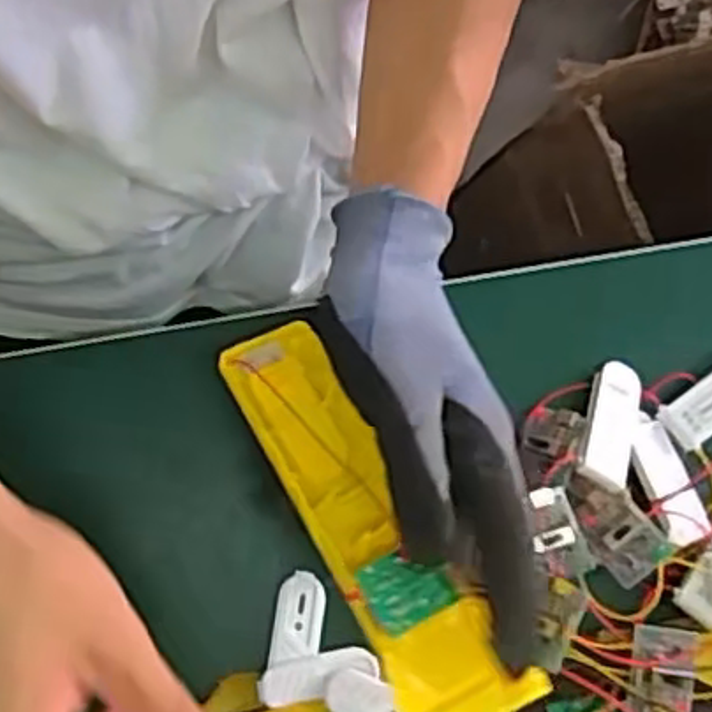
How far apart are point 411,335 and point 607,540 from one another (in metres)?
0.13

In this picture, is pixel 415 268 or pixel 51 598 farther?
pixel 415 268

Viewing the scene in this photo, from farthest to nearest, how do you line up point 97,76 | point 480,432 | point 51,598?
point 97,76, point 480,432, point 51,598

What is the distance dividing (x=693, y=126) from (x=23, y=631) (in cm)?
92.5

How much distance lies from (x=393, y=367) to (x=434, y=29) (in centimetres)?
15.9

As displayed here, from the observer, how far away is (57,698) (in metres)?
0.31

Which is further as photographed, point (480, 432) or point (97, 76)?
point (97, 76)

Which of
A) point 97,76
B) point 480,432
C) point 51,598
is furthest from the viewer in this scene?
point 97,76

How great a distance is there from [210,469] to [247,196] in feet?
0.47

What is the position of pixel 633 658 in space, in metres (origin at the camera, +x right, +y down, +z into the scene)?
(0.108, 0.119, 0.441)

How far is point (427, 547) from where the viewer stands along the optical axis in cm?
36.8

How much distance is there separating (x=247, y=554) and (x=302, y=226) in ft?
0.65

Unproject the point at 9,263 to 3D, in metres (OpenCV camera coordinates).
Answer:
(-0.195, -0.052, 0.530)

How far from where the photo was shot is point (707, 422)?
1.552ft

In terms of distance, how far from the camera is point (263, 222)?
552mm

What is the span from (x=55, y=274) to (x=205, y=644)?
22.4 centimetres

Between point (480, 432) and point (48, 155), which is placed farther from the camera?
point (48, 155)

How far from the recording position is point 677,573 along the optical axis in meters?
0.46

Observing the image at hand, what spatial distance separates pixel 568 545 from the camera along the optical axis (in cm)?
43.8

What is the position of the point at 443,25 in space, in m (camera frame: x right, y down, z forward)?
(0.037, -0.145, 0.428)

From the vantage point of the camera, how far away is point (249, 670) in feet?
1.41

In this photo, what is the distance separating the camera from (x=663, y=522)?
0.46 m

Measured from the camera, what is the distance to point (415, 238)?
40.7cm
